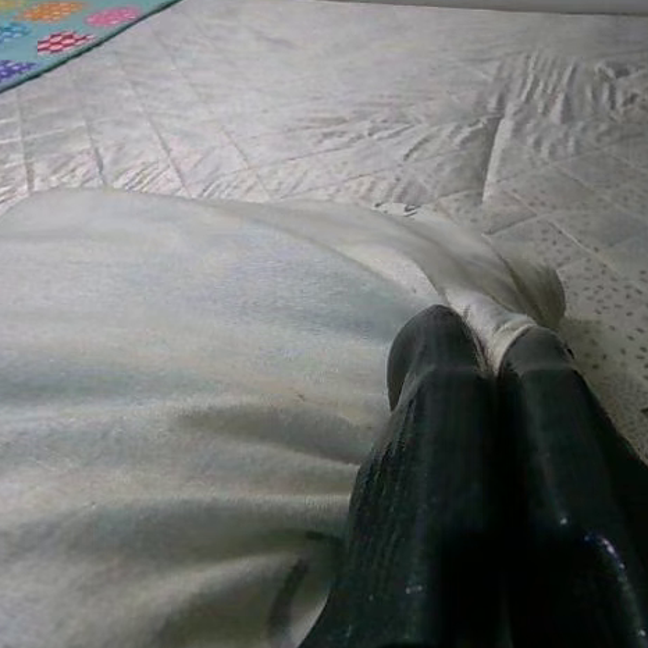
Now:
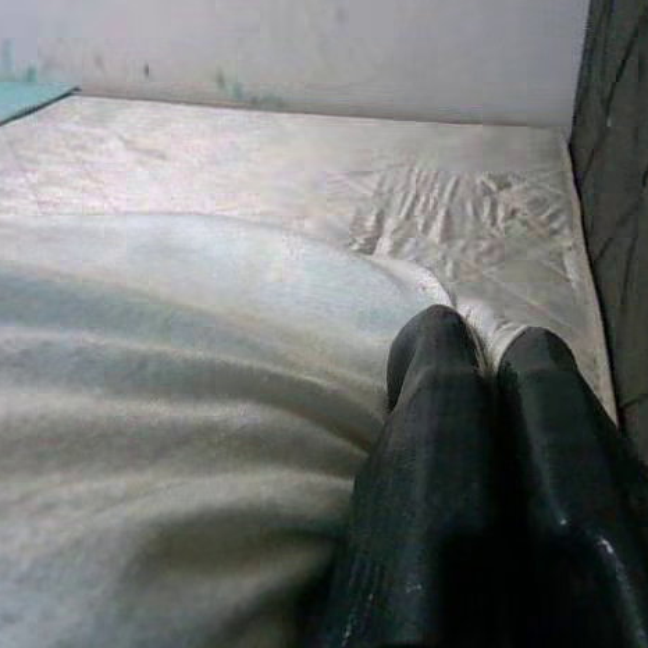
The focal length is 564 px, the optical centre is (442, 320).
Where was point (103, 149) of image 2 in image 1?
[237, 39]
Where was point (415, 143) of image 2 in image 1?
[530, 33]
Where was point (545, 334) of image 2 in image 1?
on the gripper
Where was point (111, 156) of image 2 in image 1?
[246, 45]
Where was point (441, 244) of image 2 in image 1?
[562, 124]
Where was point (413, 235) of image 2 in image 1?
[534, 117]
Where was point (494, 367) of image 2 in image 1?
on the gripper
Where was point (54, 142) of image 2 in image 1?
[193, 33]
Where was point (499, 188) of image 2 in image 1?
[618, 75]
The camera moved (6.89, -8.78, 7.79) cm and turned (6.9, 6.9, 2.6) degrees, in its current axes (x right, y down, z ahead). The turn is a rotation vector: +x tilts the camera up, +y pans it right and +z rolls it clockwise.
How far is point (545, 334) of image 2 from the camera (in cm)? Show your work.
Match in image 1: it moves with the camera, so can't triangulate
Depth by eye: about 9.6 cm
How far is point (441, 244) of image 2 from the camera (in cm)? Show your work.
Match in image 1: (562, 124)
Lens distortion: small
With the camera's turn undone = (562, 124) rotated by (-6.9, -6.9, -2.6) degrees = (483, 197)
Disparity in y = 197 - 244 = -47 px
Pixels from centre = 197 - 320 = -123 px
Depth = (focal length * move down - pixels from centre * move ahead) / disparity = (564 * (-8.78) - (-123) * 7.79) / (-47) = (-4951.92 - (-958.17)) / (-47) = -3993.75 / (-47) = 85.0 cm
